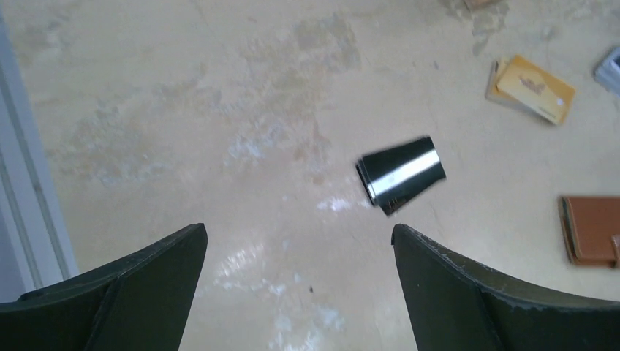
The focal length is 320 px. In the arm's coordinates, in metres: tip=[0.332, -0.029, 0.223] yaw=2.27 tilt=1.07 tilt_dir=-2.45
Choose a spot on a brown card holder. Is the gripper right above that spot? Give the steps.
Brown card holder: at (588, 213)
Where the gripper would land: (303, 242)
Error right in the picture ~ 0.324 m
Error up in the picture ~ 0.031 m
Picture right, in the arm's axes = (cos(yaw), sin(yaw)) = (cos(2.27), sin(2.27)) = (-0.644, 0.765)
Picture up, in the arm's axes = (-sin(yaw), cos(yaw)) = (-0.765, -0.644)
Move = error right * picture right + error up * picture up = 0.324 * (-0.644, 0.765) + 0.031 * (-0.765, -0.644) = (-0.232, 0.228) m
Goal = tip + move = (0.332, -0.029) + (-0.232, 0.228) = (0.100, 0.199) m
Length of the move = sqrt((-0.232)**2 + 0.228**2) = 0.325 m
Lined up (within 0.02 m)? 0.325 >= 0.02, so no
